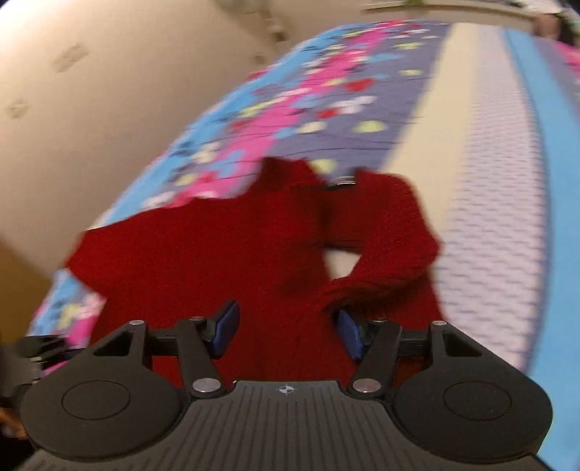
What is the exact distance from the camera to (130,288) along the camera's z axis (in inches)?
13.17

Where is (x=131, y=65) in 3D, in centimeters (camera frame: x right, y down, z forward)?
(-83.4, -95.2, 104.6)

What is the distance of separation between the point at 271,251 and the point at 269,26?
5.970 ft

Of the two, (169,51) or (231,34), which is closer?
(169,51)

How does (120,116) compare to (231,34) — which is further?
(231,34)

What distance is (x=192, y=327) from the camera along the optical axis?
8.9 centimetres

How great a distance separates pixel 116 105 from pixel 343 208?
143.9 centimetres

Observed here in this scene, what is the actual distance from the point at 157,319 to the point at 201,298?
54 millimetres

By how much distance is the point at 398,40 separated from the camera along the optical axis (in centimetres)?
59.5

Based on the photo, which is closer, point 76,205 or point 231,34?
point 76,205

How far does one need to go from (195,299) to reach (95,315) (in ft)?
0.794

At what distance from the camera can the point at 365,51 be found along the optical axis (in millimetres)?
597

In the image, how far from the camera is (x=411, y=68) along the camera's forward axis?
45.5 centimetres

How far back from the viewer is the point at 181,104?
4.479 feet

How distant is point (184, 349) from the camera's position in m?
0.074

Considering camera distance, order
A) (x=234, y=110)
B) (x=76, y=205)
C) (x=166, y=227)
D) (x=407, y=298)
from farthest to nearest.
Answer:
(x=76, y=205) → (x=234, y=110) → (x=166, y=227) → (x=407, y=298)

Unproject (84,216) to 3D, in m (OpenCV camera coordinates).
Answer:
(-1.091, -0.143, 1.164)

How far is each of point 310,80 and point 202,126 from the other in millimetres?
294

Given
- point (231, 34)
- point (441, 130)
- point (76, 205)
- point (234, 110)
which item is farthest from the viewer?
point (231, 34)

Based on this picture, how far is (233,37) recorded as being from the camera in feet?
4.536

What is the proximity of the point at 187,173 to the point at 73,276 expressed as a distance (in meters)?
0.349

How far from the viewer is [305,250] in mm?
255

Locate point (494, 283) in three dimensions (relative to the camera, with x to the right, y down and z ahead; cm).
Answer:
(17.5, 3.4, 17.8)
